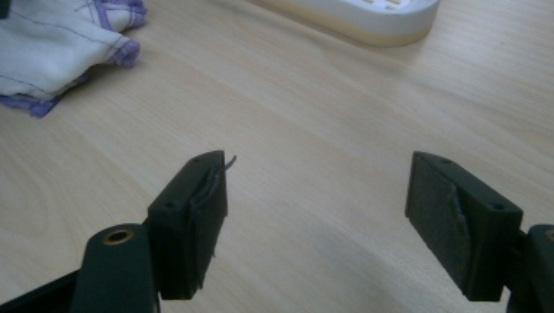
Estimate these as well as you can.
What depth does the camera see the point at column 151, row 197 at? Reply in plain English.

Roughly 16.8 centimeters from the viewpoint.

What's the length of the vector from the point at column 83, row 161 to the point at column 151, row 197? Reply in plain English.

Around 5.3 centimeters, point to point.

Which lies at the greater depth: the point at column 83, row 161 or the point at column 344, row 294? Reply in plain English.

The point at column 83, row 161 sits farther back.

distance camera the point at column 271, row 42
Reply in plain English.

Looks like 22.4 centimeters.

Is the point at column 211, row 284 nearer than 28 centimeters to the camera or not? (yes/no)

Yes.

